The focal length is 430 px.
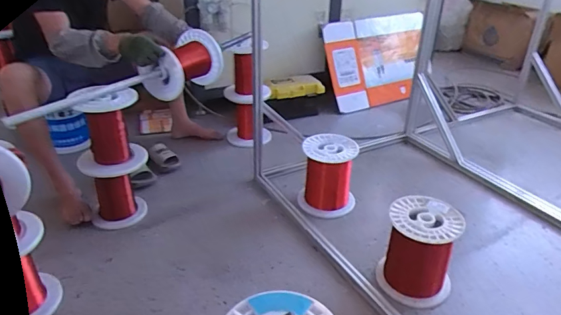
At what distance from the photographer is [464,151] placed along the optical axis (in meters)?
1.91

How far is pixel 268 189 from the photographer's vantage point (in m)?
1.64

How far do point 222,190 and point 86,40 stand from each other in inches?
27.90

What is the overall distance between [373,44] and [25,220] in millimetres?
1894

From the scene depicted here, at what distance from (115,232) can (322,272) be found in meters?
0.70

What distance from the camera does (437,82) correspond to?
2.48 metres

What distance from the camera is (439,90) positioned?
2.38m

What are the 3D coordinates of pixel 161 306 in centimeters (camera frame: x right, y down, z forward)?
(-32.5, 40.7, 116.1)

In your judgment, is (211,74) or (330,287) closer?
(330,287)

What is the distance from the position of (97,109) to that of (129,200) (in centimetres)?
37.1

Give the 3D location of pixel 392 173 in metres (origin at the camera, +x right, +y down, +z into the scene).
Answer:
(0.471, 0.069, 1.792)

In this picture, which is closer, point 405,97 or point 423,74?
point 423,74

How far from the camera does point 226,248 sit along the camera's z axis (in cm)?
135.7

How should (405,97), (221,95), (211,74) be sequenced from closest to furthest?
(211,74), (221,95), (405,97)

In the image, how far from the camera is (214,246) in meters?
1.37

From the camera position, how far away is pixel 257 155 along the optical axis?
72.86 inches

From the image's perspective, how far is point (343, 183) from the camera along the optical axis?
4.849 feet

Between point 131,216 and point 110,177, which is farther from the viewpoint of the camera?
point 131,216

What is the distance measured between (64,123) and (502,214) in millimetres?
1784

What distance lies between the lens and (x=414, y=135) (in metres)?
2.02

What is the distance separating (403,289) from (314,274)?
0.25 m

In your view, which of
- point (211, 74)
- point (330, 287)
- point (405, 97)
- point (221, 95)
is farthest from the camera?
point (405, 97)

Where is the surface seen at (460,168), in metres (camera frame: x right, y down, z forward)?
(0.770, 0.047, 1.825)
